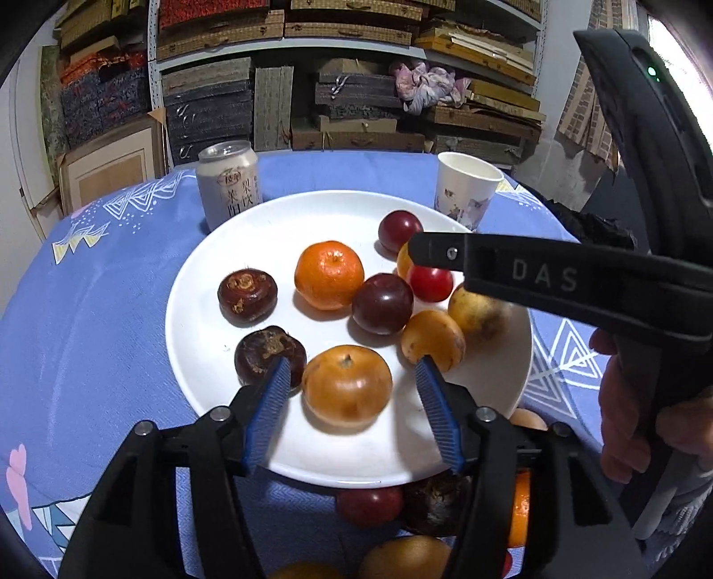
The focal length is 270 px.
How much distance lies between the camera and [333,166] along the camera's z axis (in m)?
0.377

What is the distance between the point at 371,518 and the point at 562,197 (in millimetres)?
1668

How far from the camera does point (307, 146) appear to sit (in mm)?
1067

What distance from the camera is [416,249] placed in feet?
0.459

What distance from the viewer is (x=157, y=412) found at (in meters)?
0.131

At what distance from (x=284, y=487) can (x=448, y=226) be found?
0.244 m

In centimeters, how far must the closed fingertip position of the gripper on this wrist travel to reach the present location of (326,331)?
5.4

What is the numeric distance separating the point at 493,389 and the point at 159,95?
137.0 cm

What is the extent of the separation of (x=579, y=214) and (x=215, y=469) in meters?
1.368

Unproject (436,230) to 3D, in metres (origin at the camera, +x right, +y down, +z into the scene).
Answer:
(0.080, -0.059, 0.246)

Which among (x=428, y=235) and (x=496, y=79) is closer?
(x=428, y=235)

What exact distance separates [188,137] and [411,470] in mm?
1317

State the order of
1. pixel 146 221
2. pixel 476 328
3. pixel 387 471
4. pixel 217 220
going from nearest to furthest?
pixel 387 471 < pixel 476 328 < pixel 217 220 < pixel 146 221

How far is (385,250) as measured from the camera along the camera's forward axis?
24.6 cm

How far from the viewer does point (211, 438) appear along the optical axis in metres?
0.061

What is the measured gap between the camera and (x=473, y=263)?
0.071 metres

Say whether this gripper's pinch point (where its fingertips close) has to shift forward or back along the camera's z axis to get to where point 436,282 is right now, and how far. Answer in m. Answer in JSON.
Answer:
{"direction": "forward", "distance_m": 0.038}

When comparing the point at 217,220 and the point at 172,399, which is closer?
the point at 172,399

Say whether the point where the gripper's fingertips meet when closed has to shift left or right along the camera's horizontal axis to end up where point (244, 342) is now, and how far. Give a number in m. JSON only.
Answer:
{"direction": "left", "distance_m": 0.059}

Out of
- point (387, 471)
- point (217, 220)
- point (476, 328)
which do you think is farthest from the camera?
point (217, 220)

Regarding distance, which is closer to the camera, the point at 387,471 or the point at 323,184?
the point at 387,471

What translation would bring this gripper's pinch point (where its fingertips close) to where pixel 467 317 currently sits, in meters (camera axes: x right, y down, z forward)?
(0.071, -0.020, 0.028)

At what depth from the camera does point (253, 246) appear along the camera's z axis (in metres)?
0.221

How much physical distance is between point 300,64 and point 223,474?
1346 mm

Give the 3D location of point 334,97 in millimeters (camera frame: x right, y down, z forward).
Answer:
(-75, -820, 934)

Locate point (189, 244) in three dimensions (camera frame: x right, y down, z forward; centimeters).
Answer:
(-17.0, -5.1, 24.7)

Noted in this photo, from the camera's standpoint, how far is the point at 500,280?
64 mm
